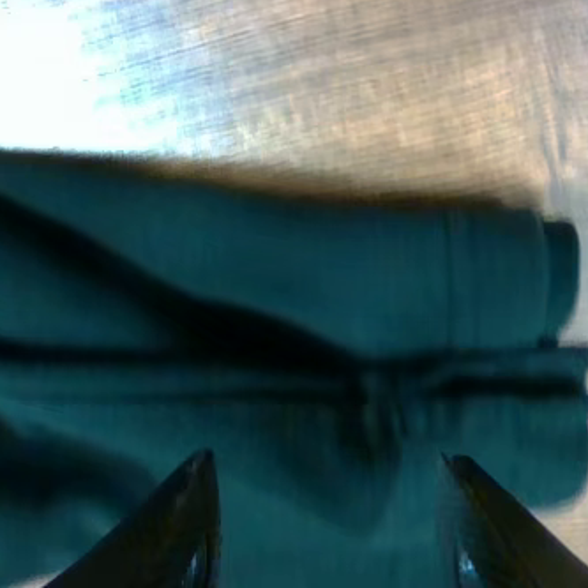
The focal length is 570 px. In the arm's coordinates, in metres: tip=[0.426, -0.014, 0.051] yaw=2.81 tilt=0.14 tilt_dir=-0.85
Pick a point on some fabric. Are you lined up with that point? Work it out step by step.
Fabric: pixel (60, 324)
Spot straight below the gripper: (366, 339)
Gap right in the picture ≈ -0.077 m
Gap up in the picture ≈ 0.001 m
Picture right, in the arm's axes = (cos(yaw), sin(yaw)) = (cos(2.81), sin(2.81)) = (-0.946, 0.326)
Picture up, in the arm's axes = (-sin(yaw), cos(yaw)) = (-0.326, -0.946)
Move = gap right * picture right + gap up * picture up = -0.077 * (-0.946, 0.326) + 0.001 * (-0.326, -0.946) = (0.073, -0.026) m
New position = tip + move = (0.426, -0.014) + (0.073, -0.026) = (0.499, -0.040) m
Distance to move = sqrt(0.073^2 + (-0.026)^2) = 0.077 m
Lined up (within 0.02 m)? 0.077 >= 0.02, so no
